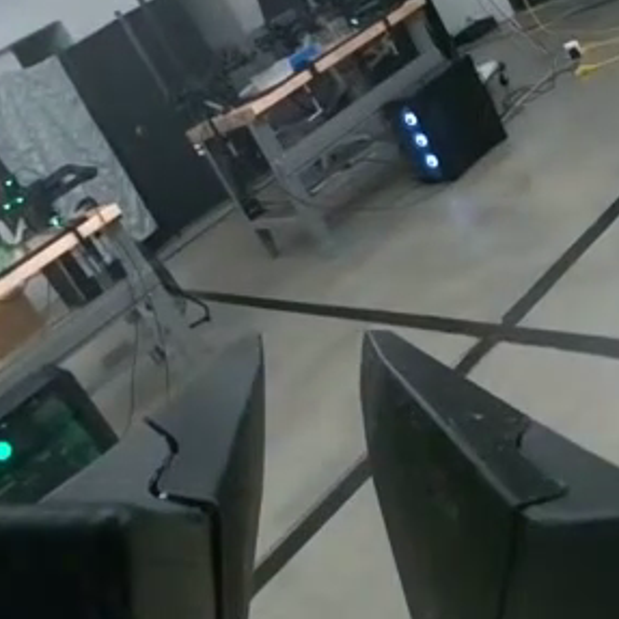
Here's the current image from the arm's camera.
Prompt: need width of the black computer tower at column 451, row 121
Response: 53.4 centimetres

